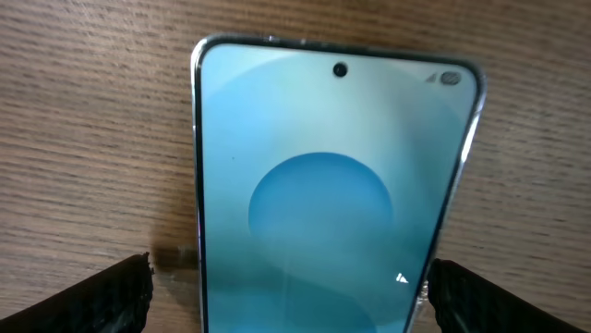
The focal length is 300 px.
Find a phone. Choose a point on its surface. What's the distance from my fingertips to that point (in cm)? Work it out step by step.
Where the fingertips would meet: pixel (292, 273), depth ≈ 9.5 cm
Phone: pixel (335, 124), depth ≈ 7.6 cm
Forward = object depth − fingertip depth = 7.6 − 9.5 = -1.9 cm
Right of the fingertips ≈ 1.1 cm
Down from the fingertips ≈ -4.5 cm
Total distance = √(forward² + right² + down²) = √((-1.9)² + 1.1² + (-4.5)²) = 5.0 cm
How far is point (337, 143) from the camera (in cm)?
7.8
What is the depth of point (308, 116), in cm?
7.5
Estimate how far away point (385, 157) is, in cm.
8.0
